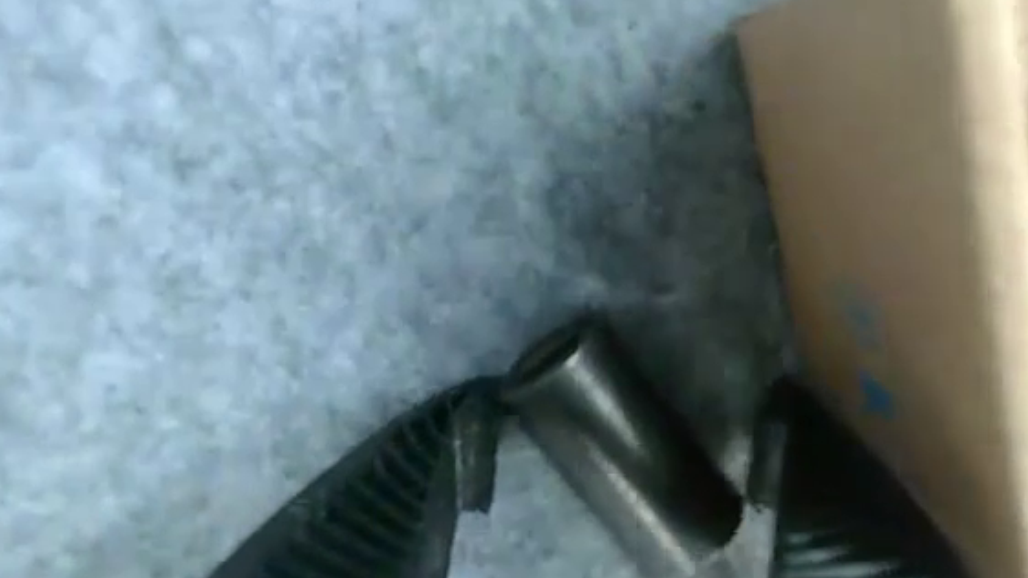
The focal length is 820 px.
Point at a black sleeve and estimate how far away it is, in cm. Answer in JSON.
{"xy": [631, 461], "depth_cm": 10.3}
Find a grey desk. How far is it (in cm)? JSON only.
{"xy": [240, 75], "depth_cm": 10.7}
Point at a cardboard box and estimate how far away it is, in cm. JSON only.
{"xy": [888, 205], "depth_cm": 8.1}
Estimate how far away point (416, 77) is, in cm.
11.0
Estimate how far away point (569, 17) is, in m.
0.111
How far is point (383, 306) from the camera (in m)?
0.113
